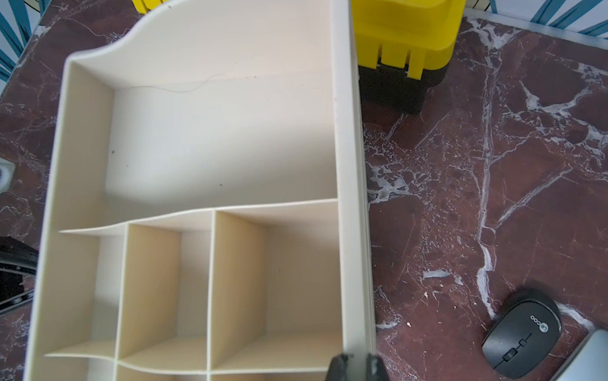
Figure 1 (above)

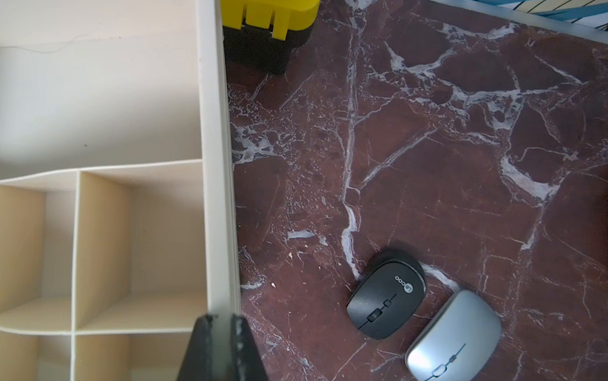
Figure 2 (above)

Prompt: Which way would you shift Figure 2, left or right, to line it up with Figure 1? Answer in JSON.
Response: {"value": "right"}

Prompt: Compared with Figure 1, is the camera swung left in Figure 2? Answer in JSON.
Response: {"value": "no"}

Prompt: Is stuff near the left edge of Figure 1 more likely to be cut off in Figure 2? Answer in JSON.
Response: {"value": "yes"}

